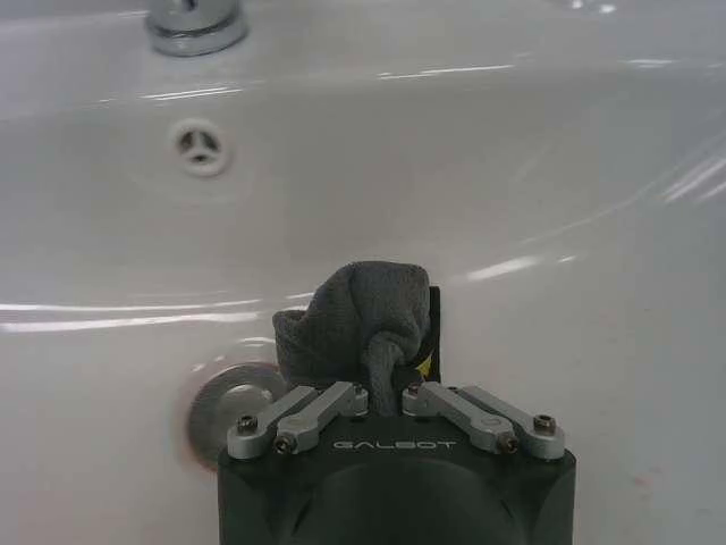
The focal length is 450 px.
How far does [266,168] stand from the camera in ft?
0.772

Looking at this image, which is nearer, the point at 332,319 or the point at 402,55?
the point at 332,319

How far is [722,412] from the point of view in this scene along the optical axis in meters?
0.234

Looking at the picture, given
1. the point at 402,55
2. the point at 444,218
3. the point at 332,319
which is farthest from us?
the point at 444,218

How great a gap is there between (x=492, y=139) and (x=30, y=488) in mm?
319

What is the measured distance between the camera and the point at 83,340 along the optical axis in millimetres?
272

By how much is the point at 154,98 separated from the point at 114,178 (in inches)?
1.94

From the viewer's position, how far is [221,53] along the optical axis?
0.758 ft

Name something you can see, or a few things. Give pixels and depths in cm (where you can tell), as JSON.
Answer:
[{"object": "small dark grey bunched towel", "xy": [353, 319], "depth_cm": 18.6}, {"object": "drain", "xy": [228, 410]}]

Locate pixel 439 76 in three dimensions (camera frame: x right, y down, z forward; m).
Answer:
(0.041, -0.100, 0.221)

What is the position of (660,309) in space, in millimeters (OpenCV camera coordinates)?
(173, 19, 249)

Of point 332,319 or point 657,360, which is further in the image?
point 657,360

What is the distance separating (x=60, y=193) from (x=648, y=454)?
34.2 cm

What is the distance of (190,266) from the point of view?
26.6 cm

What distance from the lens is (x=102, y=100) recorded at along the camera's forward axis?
220mm

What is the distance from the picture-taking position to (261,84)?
0.219m

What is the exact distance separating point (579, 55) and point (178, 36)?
8.15 inches

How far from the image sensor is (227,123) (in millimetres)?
222
